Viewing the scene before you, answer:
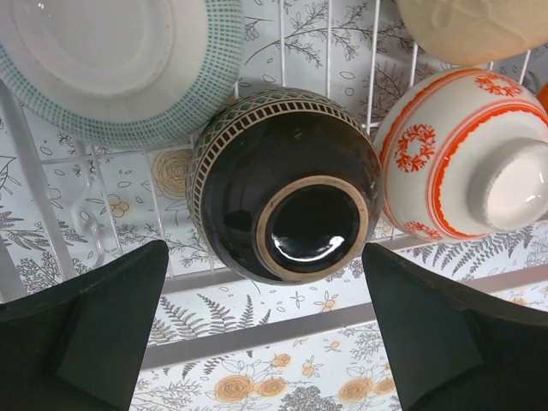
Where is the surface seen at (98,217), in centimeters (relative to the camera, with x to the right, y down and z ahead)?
(-12.0, 0.7, 23.6)

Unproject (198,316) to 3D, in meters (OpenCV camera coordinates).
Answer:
(-0.060, 0.094, 0.293)

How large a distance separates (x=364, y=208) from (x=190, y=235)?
0.150m

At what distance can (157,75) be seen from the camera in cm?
11.4

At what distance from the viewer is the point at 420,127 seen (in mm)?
180

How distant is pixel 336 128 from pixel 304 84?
8.9 cm

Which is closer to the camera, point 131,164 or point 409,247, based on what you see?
point 131,164

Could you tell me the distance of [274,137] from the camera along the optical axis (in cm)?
14.4

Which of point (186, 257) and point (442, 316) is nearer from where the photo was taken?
point (442, 316)

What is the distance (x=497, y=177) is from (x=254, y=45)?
6.15 inches

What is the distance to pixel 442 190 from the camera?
0.589 ft

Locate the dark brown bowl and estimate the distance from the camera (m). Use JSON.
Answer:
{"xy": [287, 183], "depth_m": 0.137}

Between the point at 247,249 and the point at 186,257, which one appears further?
the point at 186,257

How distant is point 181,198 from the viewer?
0.244m

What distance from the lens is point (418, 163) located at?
181 millimetres

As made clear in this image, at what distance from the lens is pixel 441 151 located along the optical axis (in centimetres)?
17.4

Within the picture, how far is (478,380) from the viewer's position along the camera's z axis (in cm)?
6.9

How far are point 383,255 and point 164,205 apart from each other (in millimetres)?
167
